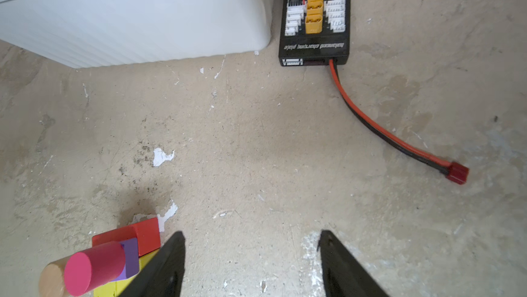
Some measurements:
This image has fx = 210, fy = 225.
### If this picture were rotated 90 degrees clockwise, which of the red block near 143,230 or the tan cylinder near 52,286 would be further left?
the tan cylinder

### Would pushing the tan cylinder near 52,286 to the left, as seen from the camera, move it toward the red block near 143,230?
no

### If the image were flipped left-to-right, on which side of the tan cylinder near 52,286 would the red block near 143,230 be, left or right?
left

